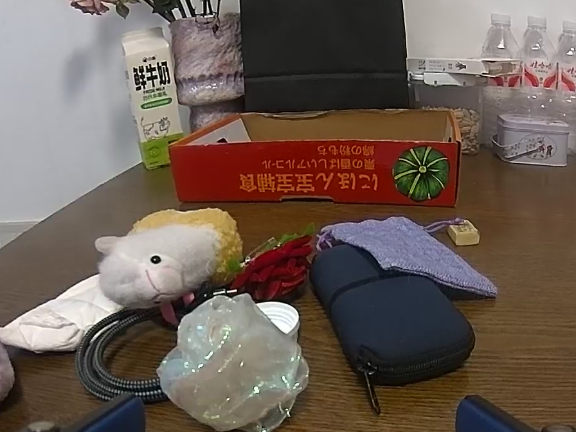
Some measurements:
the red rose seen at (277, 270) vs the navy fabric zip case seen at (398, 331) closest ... navy fabric zip case
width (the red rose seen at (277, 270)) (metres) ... 0.031
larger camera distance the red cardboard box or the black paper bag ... black paper bag
